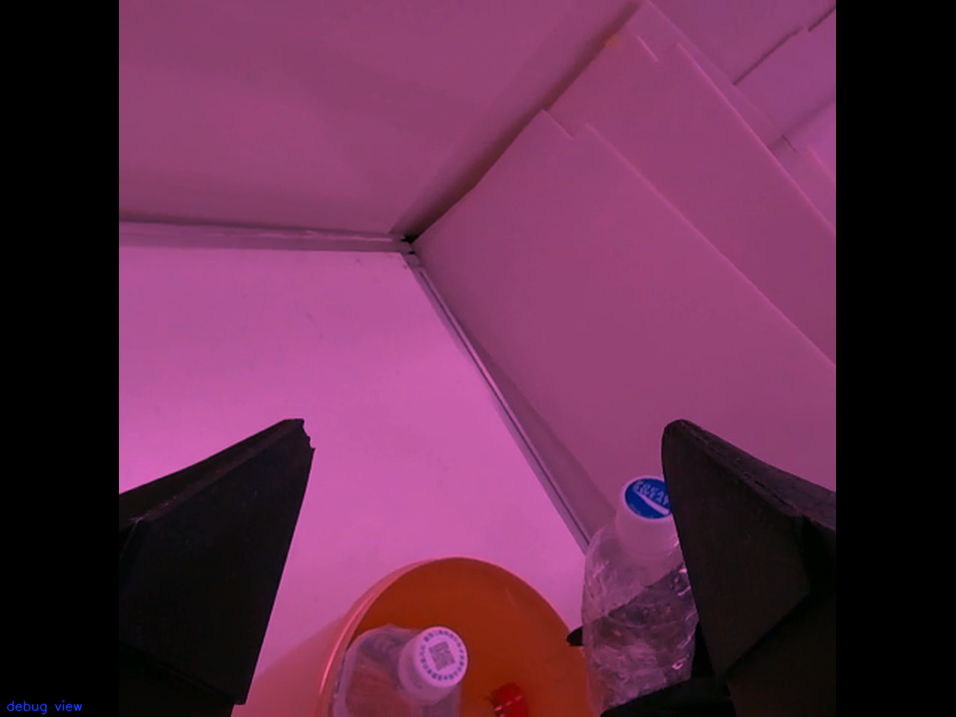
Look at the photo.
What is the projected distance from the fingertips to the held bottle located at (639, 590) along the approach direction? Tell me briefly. Close to 36 millimetres.
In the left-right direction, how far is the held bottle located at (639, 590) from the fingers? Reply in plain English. Roughly 87 millimetres to the right for the held bottle located at (639, 590).
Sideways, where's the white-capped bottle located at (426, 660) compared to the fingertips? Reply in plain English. 33 millimetres to the left to line up with the white-capped bottle located at (426, 660).
